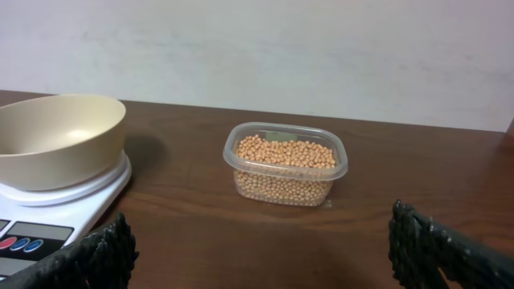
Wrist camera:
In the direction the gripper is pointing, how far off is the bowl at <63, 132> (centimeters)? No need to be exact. approximately 28 centimeters
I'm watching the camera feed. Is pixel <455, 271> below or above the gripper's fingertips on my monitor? below
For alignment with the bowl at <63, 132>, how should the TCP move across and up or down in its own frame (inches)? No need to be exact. 11 inches to the left, 3 inches down
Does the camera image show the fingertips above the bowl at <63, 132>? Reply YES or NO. NO
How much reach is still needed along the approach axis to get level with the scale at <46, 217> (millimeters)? approximately 149 millimeters
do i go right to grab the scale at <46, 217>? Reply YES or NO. NO
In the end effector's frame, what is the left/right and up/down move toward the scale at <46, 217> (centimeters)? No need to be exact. 23 centimeters to the left, 12 centimeters down
